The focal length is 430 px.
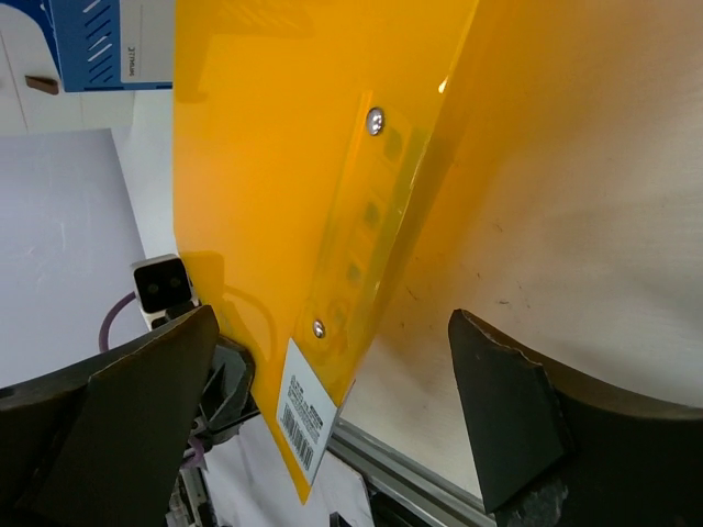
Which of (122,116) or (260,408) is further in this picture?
(122,116)

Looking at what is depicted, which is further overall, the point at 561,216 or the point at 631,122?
the point at 561,216

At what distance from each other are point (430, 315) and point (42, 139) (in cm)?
99.3

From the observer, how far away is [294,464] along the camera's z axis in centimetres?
22.1

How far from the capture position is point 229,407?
0.288 meters

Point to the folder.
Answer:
(286, 165)

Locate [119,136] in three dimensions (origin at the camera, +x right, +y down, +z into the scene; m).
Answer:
(-0.476, -0.273, 0.872)

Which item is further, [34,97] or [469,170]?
[34,97]

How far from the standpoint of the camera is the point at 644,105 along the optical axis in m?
0.142

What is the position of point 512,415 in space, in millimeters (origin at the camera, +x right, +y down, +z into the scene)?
(35, 32, 93)

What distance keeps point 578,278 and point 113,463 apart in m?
0.171

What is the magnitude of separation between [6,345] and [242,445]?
0.570 metres

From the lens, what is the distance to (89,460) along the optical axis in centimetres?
7.7

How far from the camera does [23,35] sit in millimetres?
530

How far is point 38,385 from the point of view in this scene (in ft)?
0.260

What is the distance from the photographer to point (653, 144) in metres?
0.143

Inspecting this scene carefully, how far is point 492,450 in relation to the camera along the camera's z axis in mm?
106

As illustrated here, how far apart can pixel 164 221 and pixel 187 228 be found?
47.1cm
